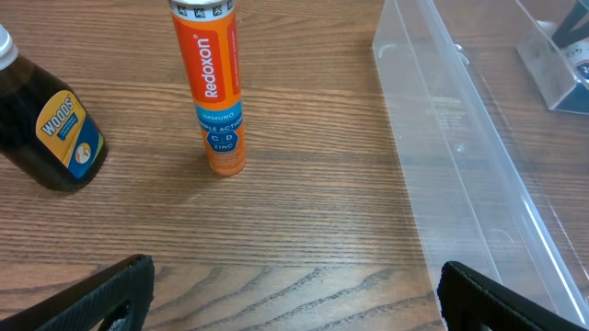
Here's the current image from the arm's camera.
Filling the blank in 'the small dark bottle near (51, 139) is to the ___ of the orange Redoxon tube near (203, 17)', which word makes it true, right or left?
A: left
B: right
A
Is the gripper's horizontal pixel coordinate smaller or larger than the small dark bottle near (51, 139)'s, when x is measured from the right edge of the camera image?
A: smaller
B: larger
A
